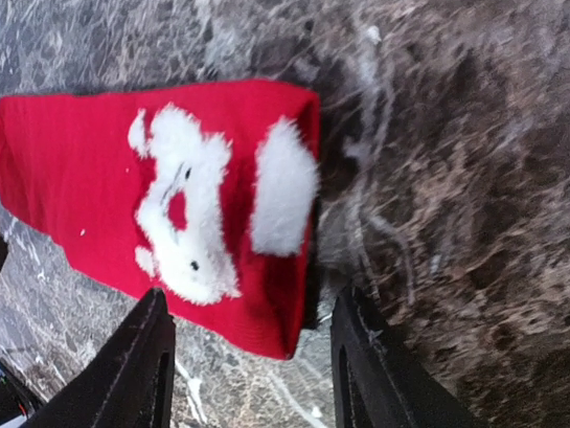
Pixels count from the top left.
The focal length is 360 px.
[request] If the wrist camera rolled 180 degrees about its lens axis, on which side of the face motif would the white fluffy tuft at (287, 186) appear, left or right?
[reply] Left.
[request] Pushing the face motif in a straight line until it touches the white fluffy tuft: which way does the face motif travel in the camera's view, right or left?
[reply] Right.
